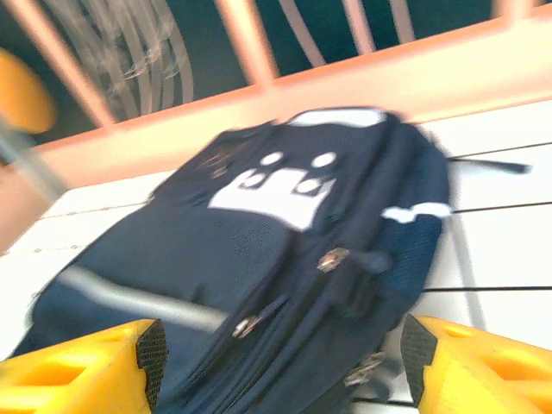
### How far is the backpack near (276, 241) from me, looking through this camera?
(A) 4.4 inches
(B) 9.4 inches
(B)

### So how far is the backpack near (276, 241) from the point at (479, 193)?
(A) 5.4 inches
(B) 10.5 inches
(B)

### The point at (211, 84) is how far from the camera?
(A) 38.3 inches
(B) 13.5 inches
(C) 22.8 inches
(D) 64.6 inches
(C)

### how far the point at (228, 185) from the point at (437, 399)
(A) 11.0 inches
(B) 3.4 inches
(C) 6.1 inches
(A)

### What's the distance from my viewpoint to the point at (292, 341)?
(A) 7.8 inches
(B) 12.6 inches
(A)

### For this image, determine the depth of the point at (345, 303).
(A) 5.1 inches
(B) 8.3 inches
(B)

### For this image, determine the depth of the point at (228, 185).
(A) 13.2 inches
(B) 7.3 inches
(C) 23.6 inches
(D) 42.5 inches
(A)

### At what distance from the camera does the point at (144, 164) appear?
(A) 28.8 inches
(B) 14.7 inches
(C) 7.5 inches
(A)

